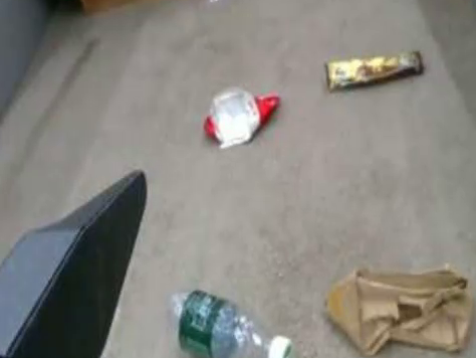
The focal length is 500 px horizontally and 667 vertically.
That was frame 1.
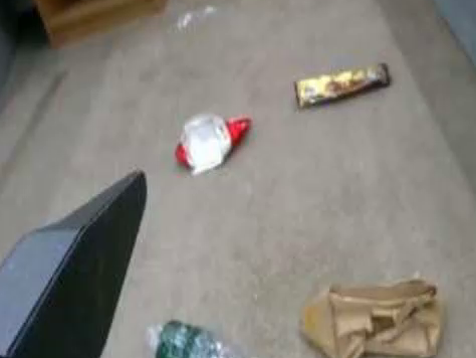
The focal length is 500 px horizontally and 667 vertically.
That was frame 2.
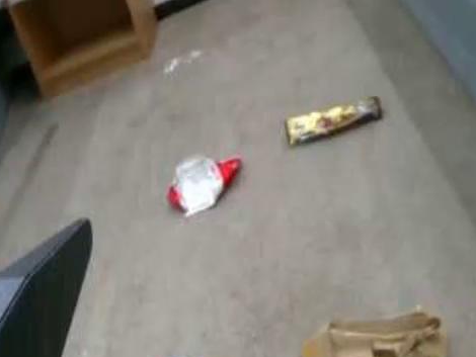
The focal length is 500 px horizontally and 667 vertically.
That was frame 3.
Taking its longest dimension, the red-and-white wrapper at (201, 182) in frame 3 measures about 12 centimeters.
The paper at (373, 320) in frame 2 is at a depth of 61 centimeters.
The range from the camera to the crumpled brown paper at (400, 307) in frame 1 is 60 centimeters.
